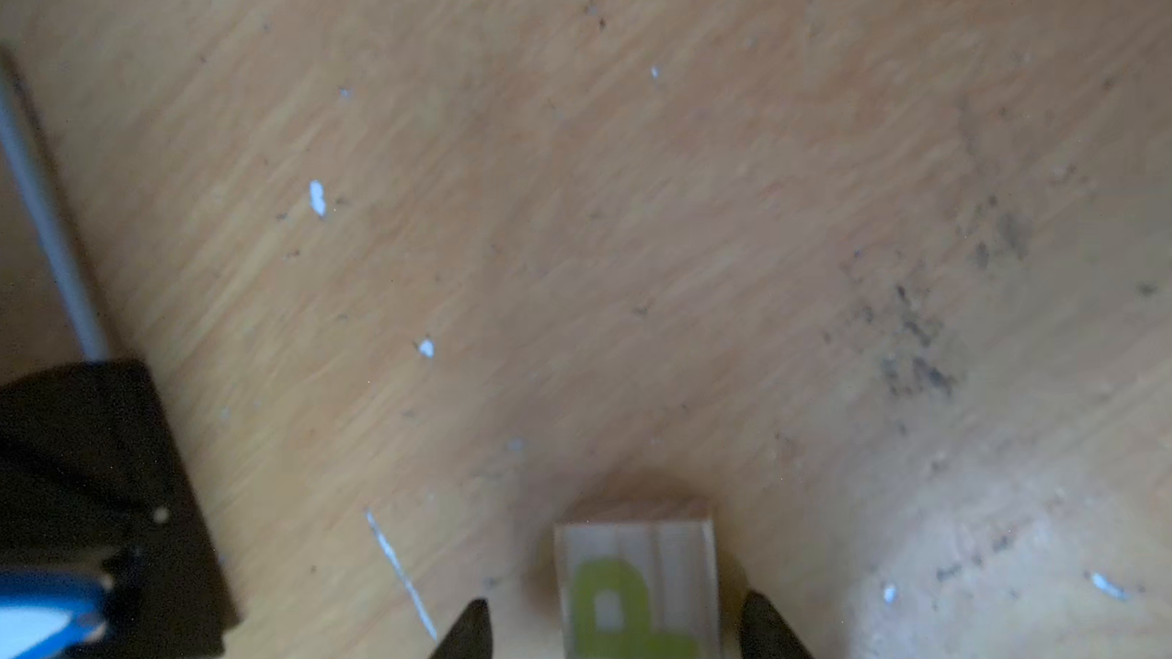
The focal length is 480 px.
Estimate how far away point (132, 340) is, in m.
0.131
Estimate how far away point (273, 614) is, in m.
0.121
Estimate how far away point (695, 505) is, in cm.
9.6
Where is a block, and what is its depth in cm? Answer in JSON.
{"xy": [632, 548], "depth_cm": 9.1}
